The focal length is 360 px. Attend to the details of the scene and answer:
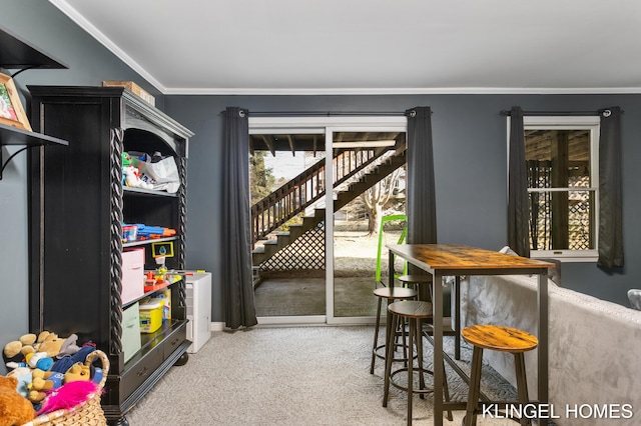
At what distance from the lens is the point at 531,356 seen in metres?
2.04

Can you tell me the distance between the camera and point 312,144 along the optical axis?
176 inches

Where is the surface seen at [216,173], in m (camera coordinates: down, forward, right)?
(-0.41, 3.74, -1.07)

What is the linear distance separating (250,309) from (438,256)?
2.21 metres

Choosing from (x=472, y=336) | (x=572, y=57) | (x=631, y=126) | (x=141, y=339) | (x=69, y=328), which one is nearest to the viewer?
(x=472, y=336)

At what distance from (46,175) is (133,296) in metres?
0.82

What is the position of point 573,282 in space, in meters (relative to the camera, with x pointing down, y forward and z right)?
(0.73, 3.80, 2.67)

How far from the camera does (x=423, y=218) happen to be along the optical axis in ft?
12.0

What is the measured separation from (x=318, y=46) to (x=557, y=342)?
8.07ft

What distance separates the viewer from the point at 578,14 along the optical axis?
7.56ft

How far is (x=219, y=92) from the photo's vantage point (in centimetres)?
372

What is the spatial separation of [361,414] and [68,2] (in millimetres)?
3014

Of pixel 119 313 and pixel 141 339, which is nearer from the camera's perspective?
pixel 119 313

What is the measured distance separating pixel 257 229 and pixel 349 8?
354cm

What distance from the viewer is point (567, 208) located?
3973 mm

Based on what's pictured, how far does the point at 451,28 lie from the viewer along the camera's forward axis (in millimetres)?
2488

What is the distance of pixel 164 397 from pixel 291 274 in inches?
147

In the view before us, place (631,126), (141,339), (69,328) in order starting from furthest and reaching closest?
(631,126), (141,339), (69,328)

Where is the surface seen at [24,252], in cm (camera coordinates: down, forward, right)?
(21, 190, -156)

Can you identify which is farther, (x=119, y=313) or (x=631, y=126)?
(x=631, y=126)

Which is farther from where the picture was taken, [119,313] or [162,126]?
[162,126]

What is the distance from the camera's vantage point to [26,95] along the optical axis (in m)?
1.92

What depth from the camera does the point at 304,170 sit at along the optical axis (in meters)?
5.01
